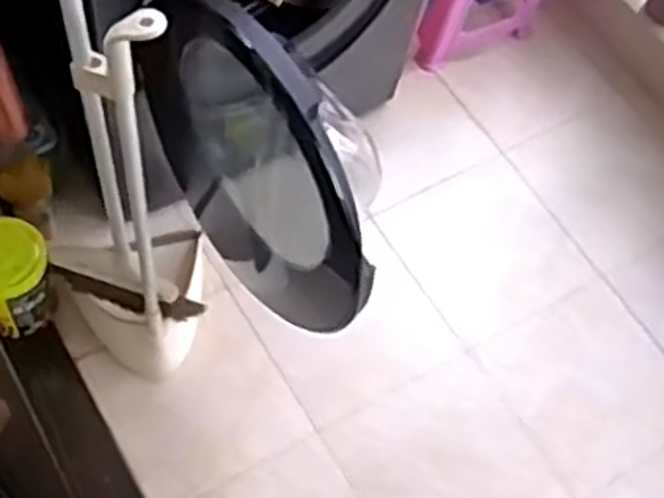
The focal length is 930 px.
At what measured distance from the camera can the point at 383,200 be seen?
5.767ft

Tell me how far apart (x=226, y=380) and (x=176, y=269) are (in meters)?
0.213

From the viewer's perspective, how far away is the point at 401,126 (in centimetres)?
179.2

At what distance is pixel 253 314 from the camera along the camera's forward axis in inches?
60.74

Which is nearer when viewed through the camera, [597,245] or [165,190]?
[165,190]

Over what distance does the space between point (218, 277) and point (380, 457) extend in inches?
15.78

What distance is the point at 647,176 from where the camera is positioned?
1.835m

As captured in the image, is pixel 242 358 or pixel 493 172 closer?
pixel 242 358

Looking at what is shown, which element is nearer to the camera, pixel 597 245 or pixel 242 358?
pixel 242 358

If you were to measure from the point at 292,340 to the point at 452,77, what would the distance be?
715 mm

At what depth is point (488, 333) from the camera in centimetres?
169.1

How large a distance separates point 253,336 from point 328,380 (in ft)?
0.470

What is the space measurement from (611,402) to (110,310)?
33.34 inches

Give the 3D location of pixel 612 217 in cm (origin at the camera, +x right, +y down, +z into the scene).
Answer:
(52.7, -5.7, 183.6)

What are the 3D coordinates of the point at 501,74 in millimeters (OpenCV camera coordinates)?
(333, -347, 1931)

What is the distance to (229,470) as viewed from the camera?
1.439m

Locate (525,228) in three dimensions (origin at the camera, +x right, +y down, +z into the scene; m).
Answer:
(0.340, -0.034, 1.710)

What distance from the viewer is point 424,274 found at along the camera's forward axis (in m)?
1.735

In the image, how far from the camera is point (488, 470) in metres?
1.482

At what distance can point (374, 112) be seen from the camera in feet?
5.944

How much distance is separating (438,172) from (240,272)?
490mm
